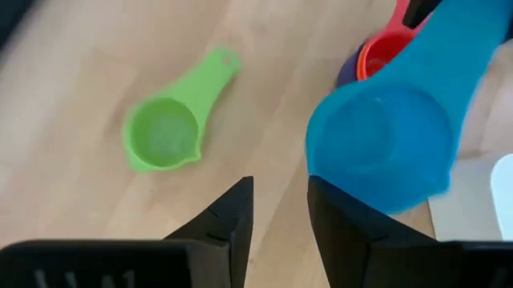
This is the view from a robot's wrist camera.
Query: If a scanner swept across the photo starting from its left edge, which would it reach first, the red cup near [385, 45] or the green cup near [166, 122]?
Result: the green cup
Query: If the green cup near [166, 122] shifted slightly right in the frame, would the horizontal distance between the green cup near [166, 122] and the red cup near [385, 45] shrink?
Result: yes
